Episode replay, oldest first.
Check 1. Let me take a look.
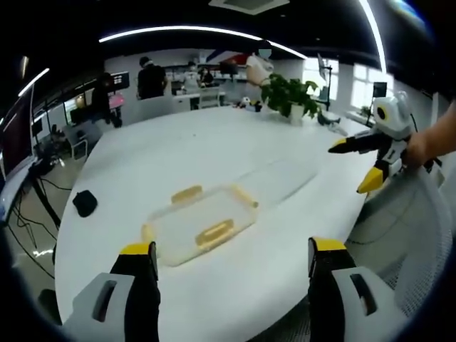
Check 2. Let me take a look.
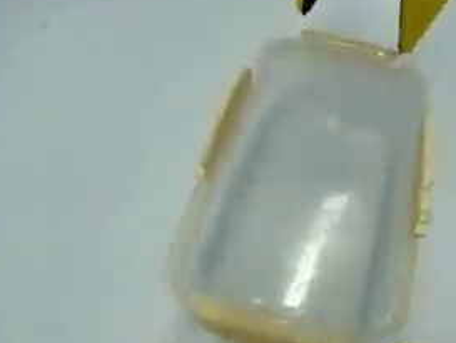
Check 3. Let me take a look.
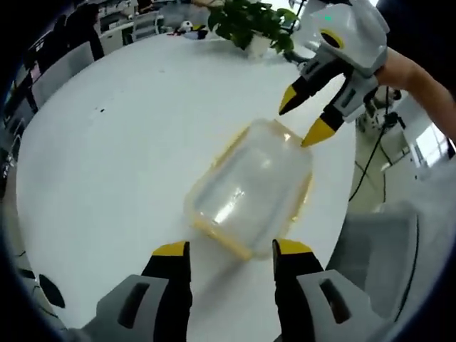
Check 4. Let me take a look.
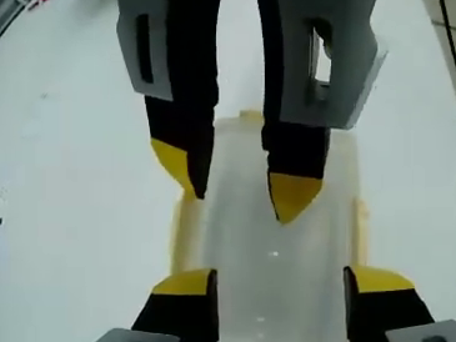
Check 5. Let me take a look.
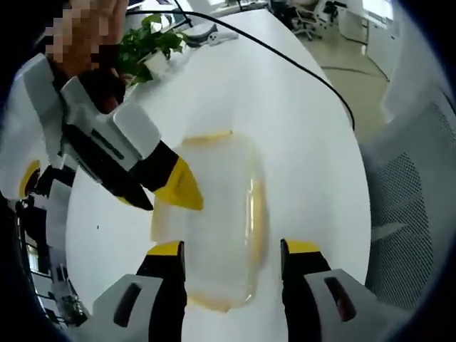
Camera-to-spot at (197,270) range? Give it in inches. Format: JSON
{"estimate_in": 7.1}
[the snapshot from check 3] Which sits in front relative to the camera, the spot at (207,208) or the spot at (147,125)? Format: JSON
{"estimate": "spot at (207,208)"}
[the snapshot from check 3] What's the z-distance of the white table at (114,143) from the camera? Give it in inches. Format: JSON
{"estimate_in": 8.8}
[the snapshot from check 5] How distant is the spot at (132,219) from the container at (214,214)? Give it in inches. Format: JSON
{"estimate_in": 7.5}
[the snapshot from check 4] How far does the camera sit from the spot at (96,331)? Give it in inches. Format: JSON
{"estimate_in": 8.4}
